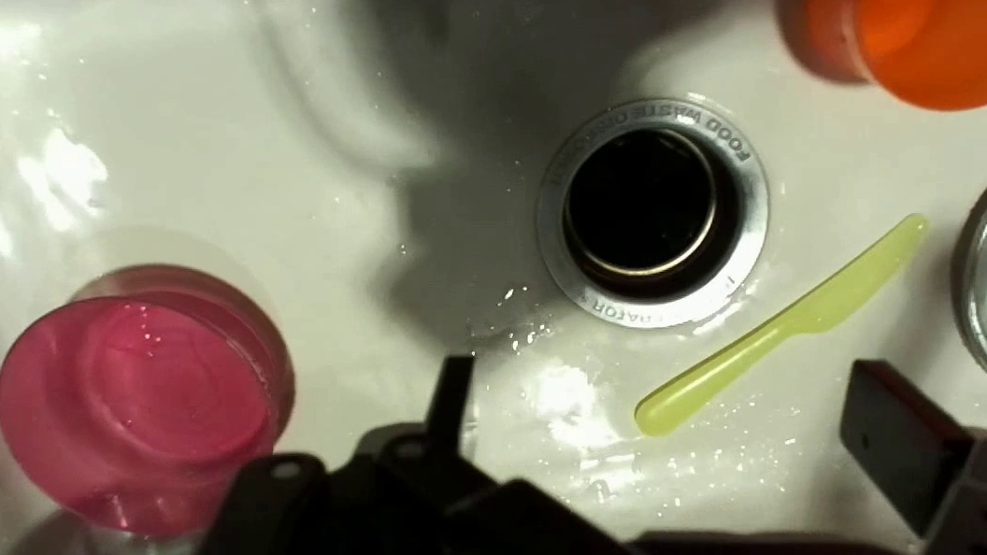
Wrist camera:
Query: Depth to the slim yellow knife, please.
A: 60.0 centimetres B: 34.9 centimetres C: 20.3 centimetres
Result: B
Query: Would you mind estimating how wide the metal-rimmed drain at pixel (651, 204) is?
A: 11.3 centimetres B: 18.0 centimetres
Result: A
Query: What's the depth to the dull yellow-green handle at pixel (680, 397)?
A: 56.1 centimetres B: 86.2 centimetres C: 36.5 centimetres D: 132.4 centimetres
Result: C
